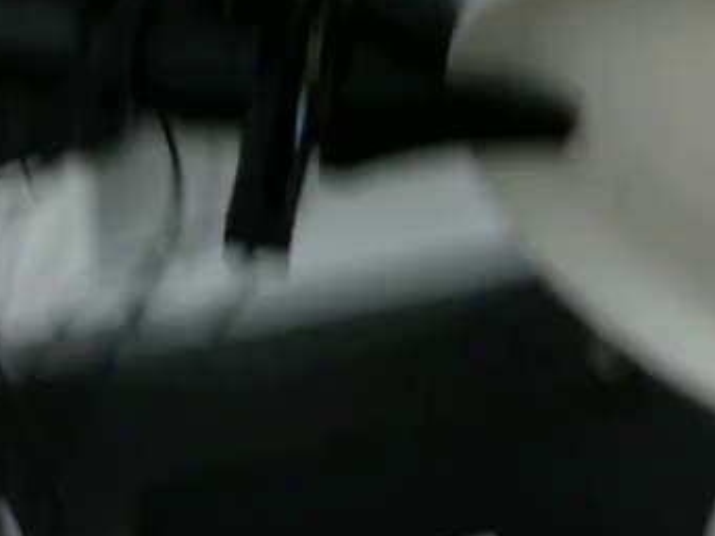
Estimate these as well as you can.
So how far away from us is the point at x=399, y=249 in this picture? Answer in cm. 89.7 centimeters
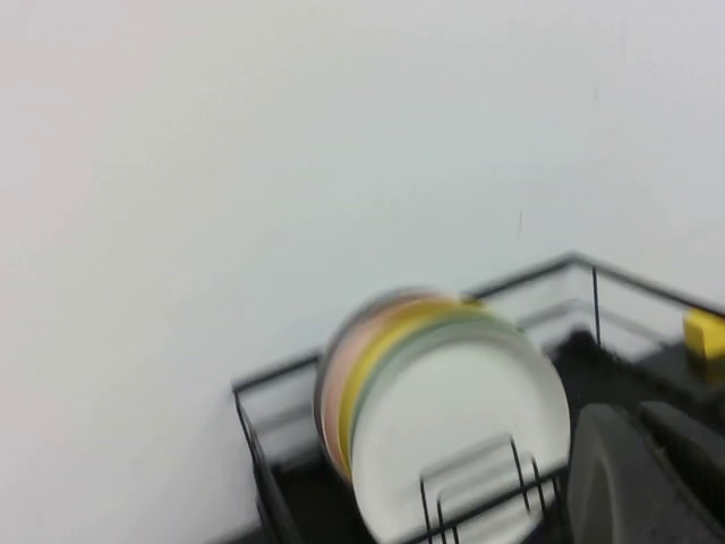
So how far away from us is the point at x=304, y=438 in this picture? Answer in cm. 72.2 centimeters
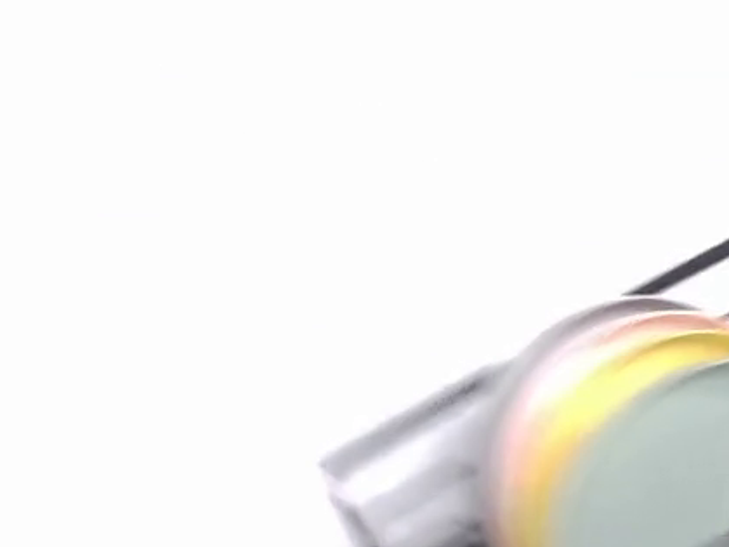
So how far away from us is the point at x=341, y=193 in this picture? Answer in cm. 56.3 centimeters
